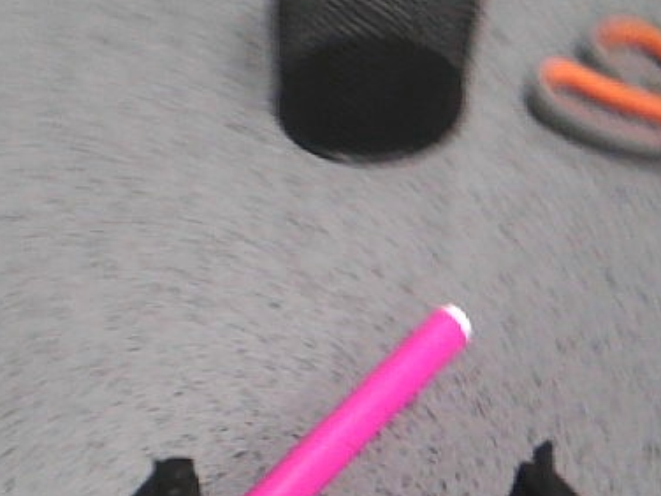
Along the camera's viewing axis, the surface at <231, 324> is 11.7 inches out.
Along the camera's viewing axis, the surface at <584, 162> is 13.2 inches out.
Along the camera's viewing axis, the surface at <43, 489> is 10.3 inches out.
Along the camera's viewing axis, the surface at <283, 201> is 13.0 inches out.
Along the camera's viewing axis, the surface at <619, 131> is 13.6 inches out.
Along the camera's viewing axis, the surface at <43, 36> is 15.7 inches out.
